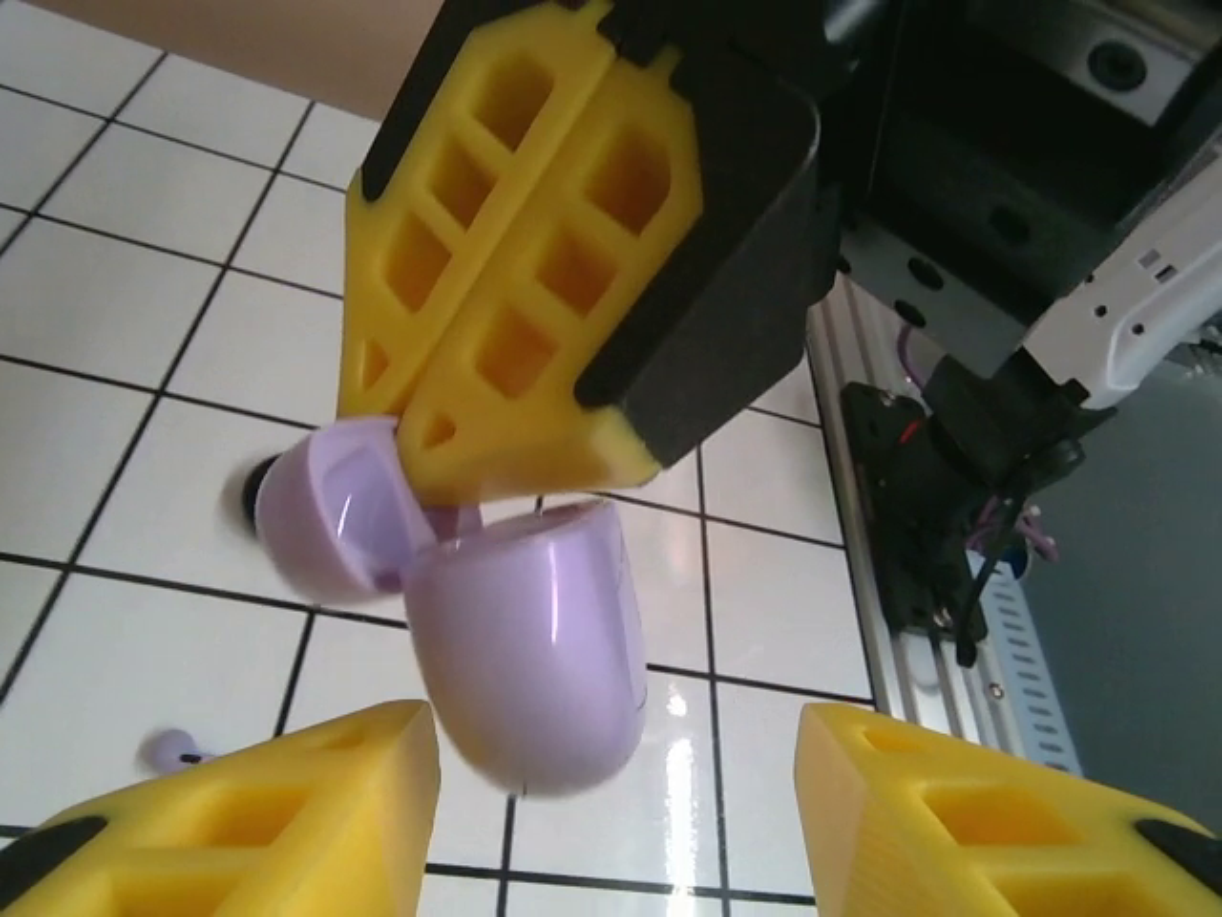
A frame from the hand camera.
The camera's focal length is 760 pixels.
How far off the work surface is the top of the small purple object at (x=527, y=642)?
27.7 cm

